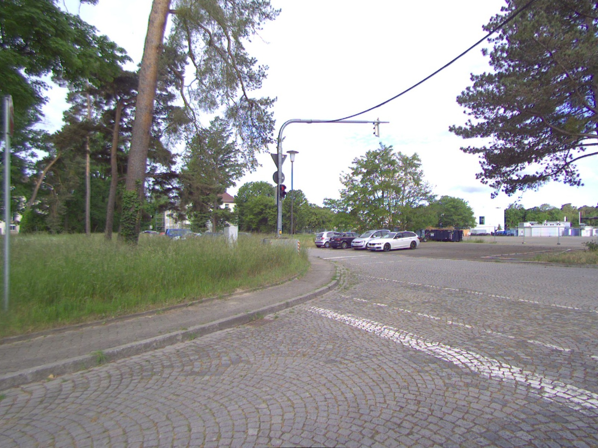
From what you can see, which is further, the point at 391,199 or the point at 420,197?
the point at 420,197

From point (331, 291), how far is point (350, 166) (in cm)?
3302

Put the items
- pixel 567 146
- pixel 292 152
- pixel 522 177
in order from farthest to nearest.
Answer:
pixel 567 146 → pixel 522 177 → pixel 292 152

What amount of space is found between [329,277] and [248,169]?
5.14 m

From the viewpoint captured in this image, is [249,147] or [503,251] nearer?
[249,147]

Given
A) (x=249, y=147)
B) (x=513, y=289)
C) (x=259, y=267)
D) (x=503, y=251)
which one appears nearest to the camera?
(x=513, y=289)

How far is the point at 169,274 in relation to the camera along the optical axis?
7.77m

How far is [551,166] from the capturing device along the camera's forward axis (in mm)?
23962

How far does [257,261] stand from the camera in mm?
10718

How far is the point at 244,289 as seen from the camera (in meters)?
8.67

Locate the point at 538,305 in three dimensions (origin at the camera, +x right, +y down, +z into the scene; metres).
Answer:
(4.65, 1.53, 7.05)

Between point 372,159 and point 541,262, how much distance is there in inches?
996

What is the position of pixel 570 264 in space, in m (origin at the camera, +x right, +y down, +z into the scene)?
(11.29, 1.61, 15.03)

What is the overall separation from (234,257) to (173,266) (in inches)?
77.6

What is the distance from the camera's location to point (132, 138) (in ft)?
38.5

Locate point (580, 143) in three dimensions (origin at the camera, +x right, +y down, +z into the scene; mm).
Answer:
(20220, -5521, 25975)

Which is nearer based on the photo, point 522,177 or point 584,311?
point 584,311

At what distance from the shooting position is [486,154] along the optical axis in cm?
2278

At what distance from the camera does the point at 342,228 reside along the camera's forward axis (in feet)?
125

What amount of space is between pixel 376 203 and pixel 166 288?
112 ft

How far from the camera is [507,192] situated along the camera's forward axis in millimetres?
25311

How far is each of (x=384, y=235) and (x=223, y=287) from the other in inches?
842

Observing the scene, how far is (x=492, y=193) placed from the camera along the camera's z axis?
83.1 ft
